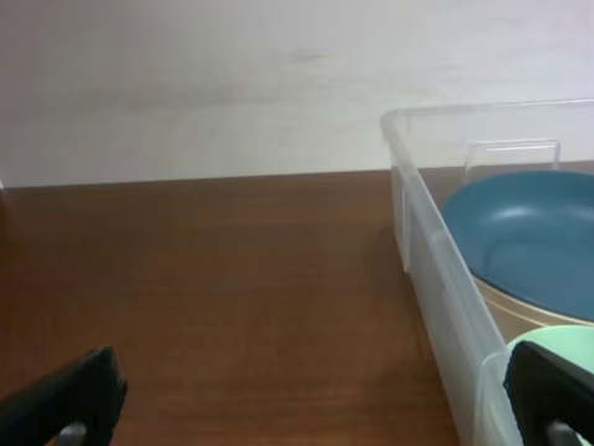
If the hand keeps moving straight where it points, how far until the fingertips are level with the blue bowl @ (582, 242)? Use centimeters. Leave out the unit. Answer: 25.2
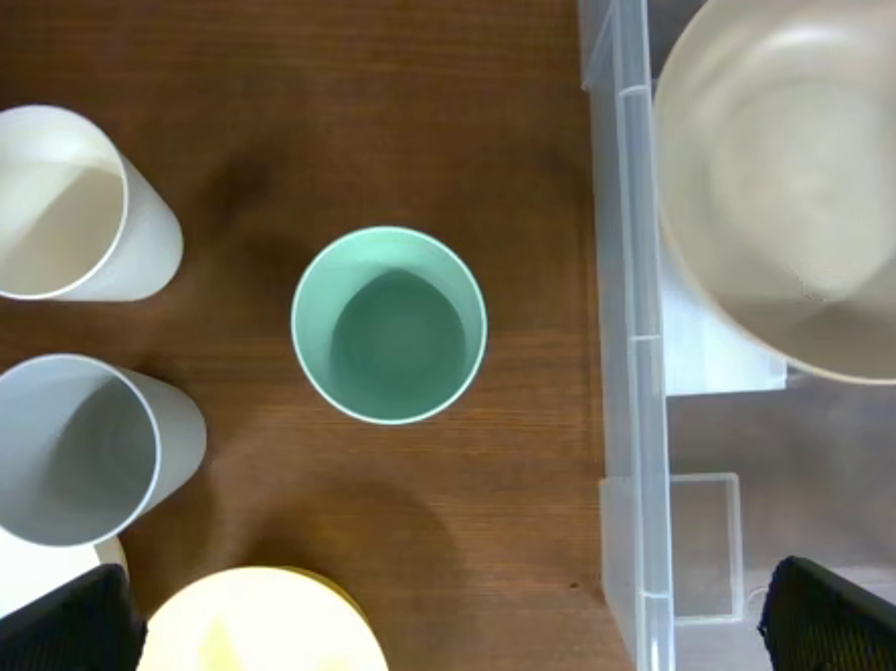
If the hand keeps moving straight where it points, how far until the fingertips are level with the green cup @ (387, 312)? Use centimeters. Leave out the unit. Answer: 24.3
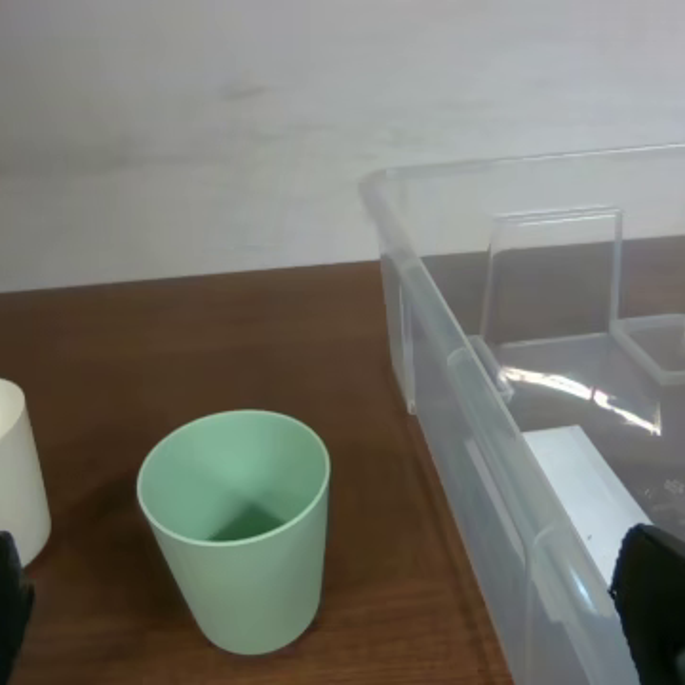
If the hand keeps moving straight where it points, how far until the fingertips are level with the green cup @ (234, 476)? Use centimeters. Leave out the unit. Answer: 16.3
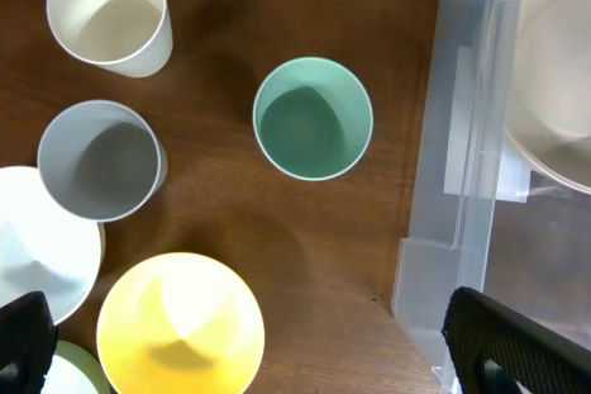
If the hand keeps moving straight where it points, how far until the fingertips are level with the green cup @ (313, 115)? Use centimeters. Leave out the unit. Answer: 24.9
